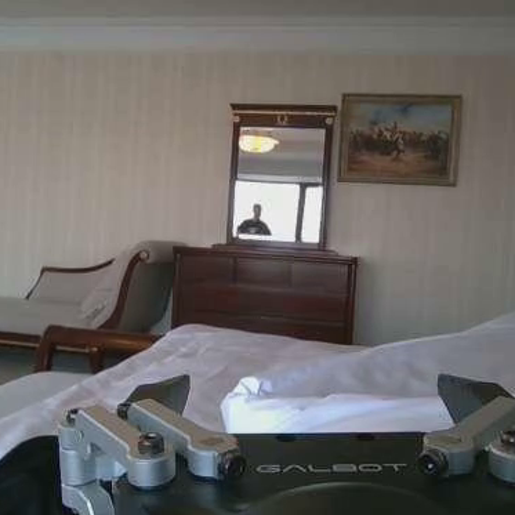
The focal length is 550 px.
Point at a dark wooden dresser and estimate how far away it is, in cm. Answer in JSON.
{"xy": [293, 294], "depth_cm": 333.3}
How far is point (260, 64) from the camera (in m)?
3.79
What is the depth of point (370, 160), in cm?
369.5
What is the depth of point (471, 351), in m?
0.91
